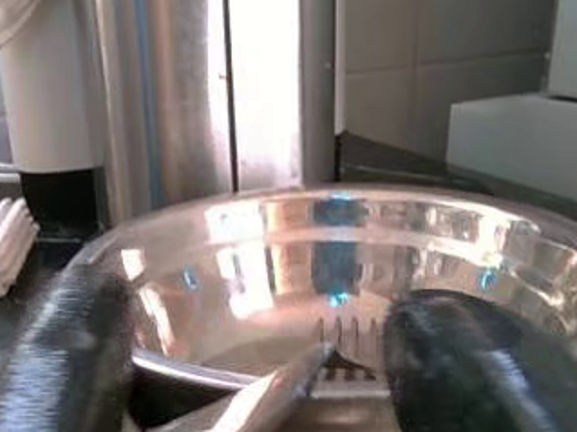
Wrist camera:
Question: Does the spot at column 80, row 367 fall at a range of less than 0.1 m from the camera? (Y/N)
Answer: Y

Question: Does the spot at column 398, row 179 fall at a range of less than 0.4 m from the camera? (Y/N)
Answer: N

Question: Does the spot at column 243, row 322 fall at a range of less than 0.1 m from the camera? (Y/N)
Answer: N

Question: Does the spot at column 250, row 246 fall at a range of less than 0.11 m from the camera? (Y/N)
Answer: N

